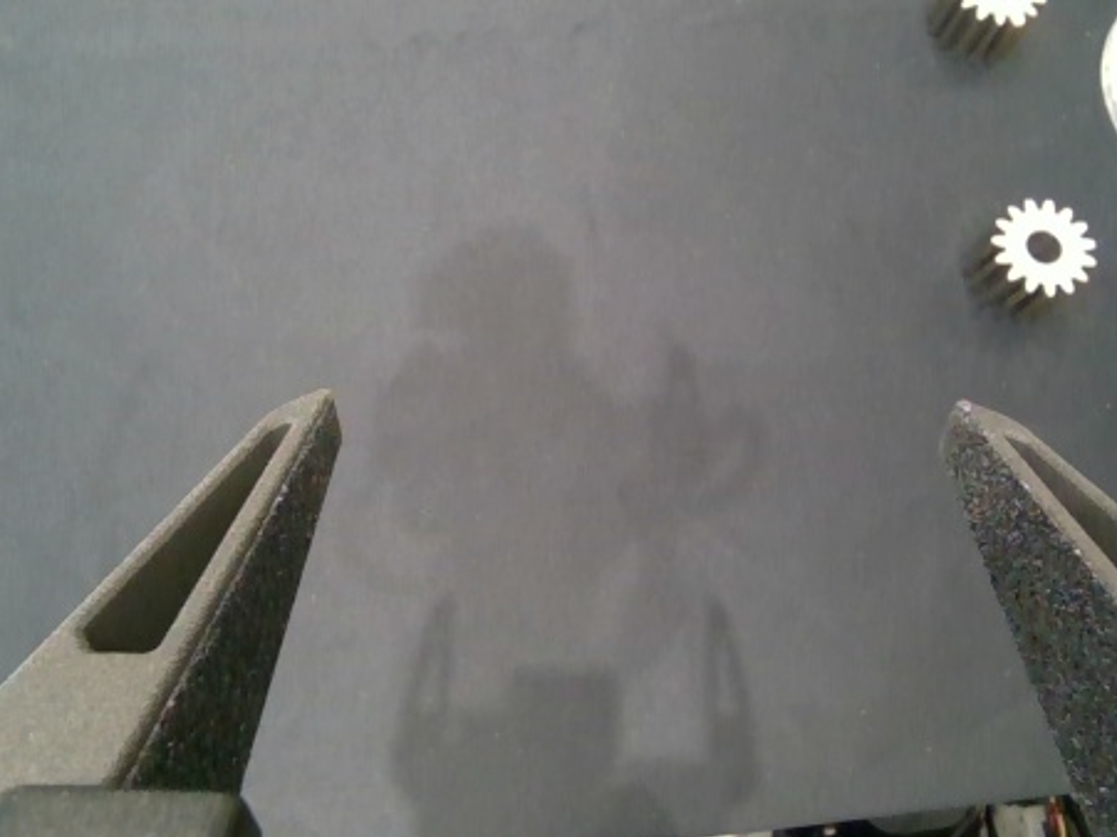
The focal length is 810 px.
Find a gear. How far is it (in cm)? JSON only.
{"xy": [1034, 263], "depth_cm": 31.6}
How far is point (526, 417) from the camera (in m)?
0.318
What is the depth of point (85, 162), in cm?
33.4
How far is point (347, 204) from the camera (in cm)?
33.5
